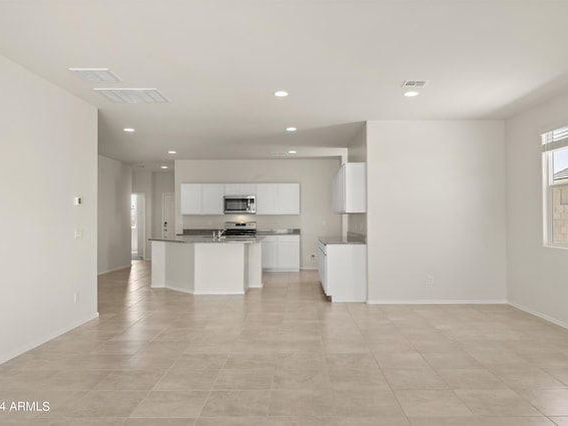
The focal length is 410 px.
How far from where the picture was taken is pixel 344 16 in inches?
115

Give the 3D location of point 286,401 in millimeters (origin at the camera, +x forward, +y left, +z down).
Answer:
(2782, -22, 1288)

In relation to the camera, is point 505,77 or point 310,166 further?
point 310,166

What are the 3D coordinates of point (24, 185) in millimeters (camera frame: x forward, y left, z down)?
(3966, 2468, -266)

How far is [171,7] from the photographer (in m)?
2.80

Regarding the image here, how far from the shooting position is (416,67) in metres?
3.88

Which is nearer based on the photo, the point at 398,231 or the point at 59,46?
the point at 59,46

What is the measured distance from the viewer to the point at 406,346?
3.95 m

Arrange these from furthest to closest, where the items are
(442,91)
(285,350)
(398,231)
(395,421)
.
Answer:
(398,231)
(442,91)
(285,350)
(395,421)

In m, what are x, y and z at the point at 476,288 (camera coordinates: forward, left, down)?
(5.94, -2.85, 1.12)

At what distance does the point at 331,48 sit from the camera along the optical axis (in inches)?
136

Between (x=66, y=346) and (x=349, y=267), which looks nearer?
(x=66, y=346)

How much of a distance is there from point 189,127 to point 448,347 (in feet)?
15.7

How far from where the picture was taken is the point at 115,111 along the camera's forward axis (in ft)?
17.8

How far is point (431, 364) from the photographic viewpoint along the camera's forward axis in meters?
3.44

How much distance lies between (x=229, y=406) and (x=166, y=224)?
10112 millimetres

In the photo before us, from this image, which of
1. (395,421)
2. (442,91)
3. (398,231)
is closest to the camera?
(395,421)

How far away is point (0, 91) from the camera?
369cm

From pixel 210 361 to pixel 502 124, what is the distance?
17.2 feet

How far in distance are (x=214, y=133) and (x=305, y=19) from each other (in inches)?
164

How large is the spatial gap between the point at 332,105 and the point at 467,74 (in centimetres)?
169

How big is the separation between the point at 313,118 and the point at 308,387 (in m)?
3.91

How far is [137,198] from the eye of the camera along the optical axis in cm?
1267
